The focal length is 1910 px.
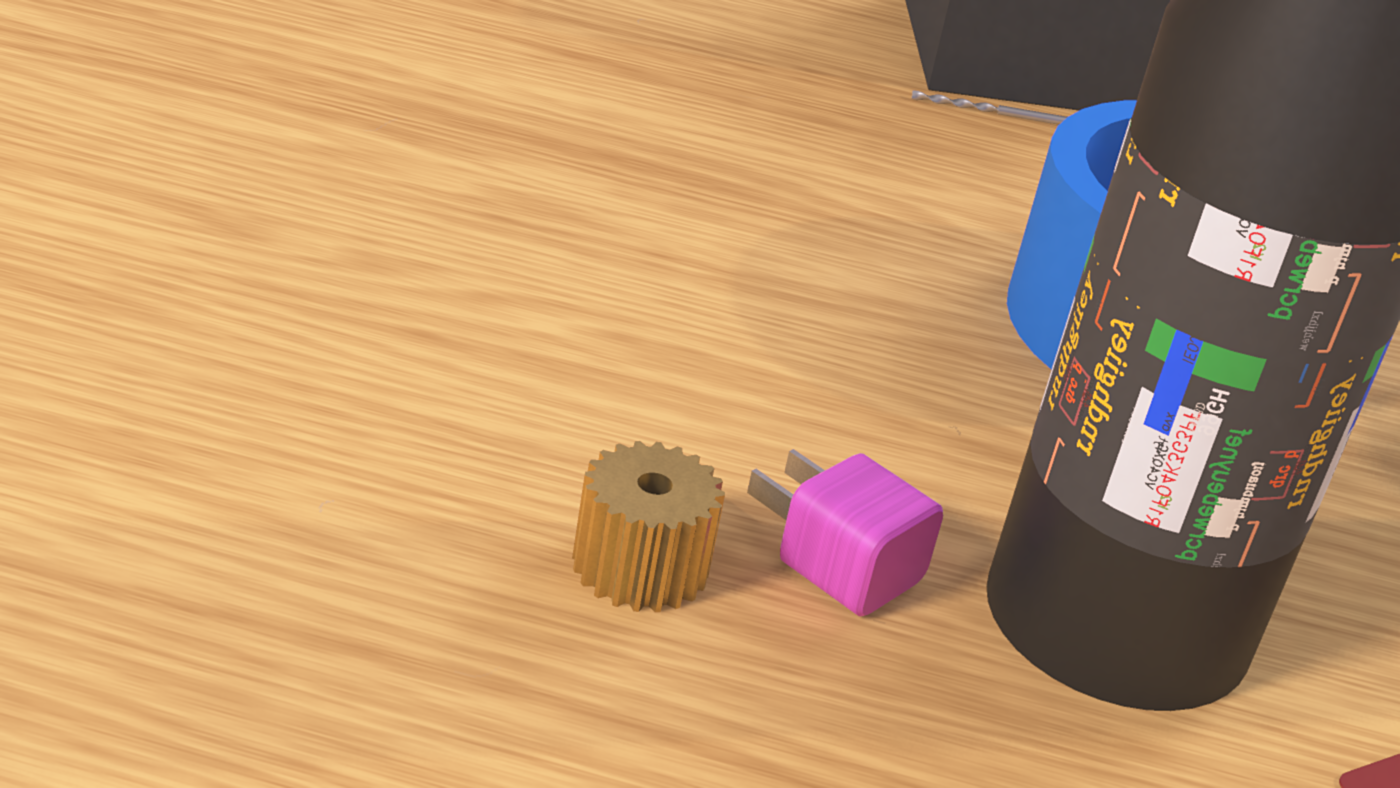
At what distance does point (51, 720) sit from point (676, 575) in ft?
0.414

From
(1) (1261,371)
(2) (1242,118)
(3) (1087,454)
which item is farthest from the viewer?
(3) (1087,454)

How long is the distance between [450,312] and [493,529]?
0.282 ft

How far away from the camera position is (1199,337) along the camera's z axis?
0.352 metres

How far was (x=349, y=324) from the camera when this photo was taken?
18.61 inches

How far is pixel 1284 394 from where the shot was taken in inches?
13.97

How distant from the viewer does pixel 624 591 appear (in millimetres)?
401

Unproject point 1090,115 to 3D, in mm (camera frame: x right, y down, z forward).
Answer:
(108, -77, 526)

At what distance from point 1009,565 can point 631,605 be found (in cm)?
8.2

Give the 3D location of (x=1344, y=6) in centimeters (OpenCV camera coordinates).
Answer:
(10.8, -6.5, 31.9)

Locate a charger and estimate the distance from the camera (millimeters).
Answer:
(852, 528), 402 millimeters

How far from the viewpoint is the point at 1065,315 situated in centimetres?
49.7

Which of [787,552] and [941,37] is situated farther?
[941,37]

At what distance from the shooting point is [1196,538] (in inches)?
14.75

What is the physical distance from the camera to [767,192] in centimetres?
56.2

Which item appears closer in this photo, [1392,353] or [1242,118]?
[1242,118]

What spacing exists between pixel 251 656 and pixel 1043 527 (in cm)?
16.2

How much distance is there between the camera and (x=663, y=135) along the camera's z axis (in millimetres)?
582
